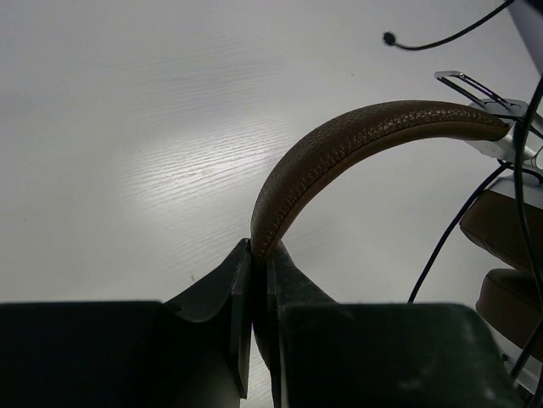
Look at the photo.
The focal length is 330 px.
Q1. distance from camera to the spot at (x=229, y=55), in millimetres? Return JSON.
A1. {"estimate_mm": 361}

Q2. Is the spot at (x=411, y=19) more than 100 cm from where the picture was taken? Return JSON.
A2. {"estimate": false}

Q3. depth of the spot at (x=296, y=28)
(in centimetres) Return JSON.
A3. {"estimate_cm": 40.2}

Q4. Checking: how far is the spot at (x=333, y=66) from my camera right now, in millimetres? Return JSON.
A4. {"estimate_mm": 410}

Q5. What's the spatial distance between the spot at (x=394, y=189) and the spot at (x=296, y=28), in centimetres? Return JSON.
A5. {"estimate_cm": 23.0}

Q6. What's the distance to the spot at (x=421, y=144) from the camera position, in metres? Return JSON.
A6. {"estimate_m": 0.435}

